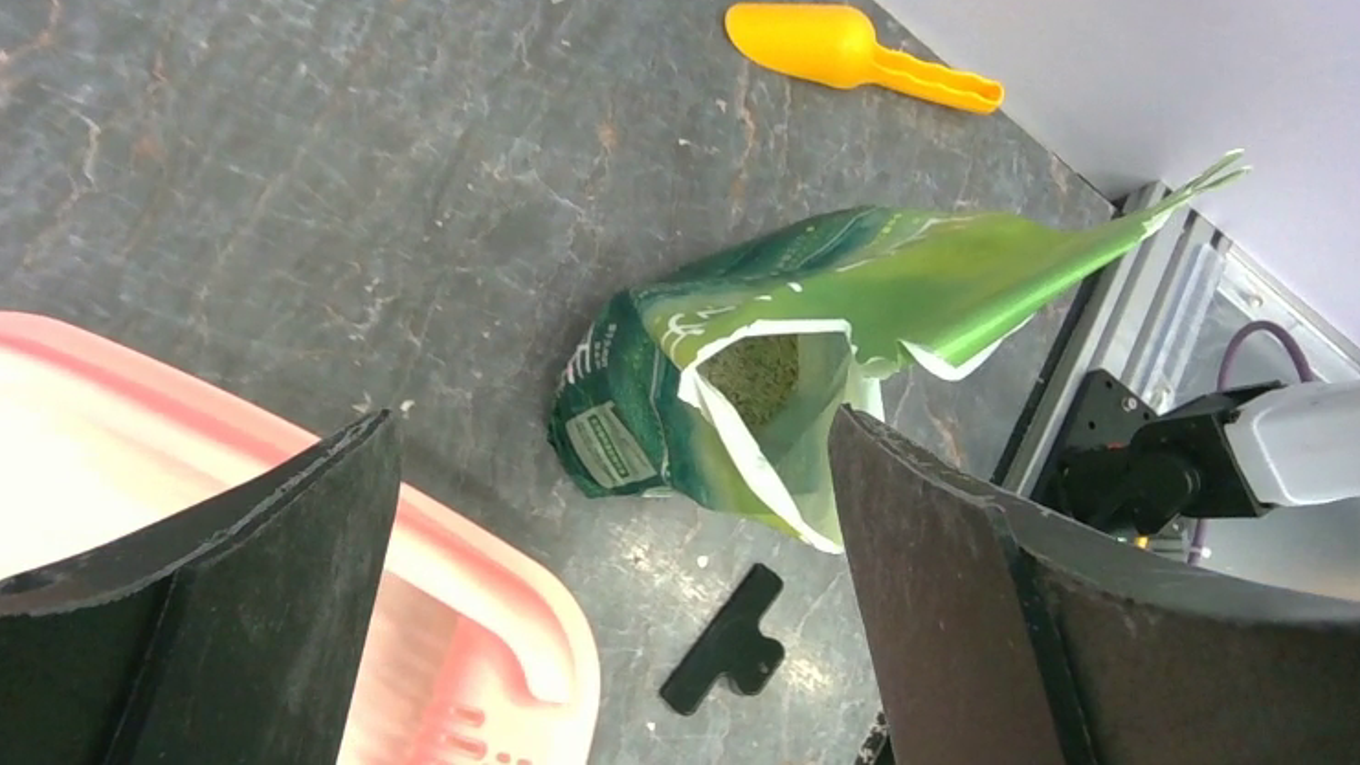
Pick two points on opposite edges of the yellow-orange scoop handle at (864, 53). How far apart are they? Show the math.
Physical span ≈ 4.7 cm
Edges: (859, 86), (870, 22)
Apparent span = √((870 - 859)² + (86 - 22)²) = 65 px
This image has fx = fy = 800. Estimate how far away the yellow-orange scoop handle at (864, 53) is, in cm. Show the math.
Distance from the camera = focal length · physical span / apparent span = 800 · 4.7 / 65 = 57.8 cm
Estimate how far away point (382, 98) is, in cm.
51.4
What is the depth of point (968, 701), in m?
0.09
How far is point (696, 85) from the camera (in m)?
0.59
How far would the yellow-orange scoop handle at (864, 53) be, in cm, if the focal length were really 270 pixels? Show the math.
Distance from the camera = focal length · physical span / apparent span = 270 · 4.7 / 65 = 19.5 cm
